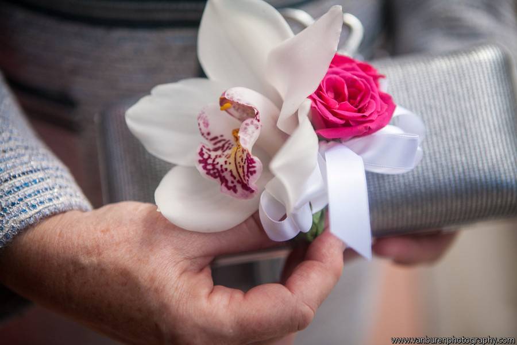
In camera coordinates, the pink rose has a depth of 12 in.
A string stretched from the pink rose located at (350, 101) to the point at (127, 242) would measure 5 in.
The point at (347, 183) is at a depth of 11 in.
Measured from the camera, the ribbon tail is 11 in away.
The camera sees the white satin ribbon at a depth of 11 in.
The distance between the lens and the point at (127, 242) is 12 in.
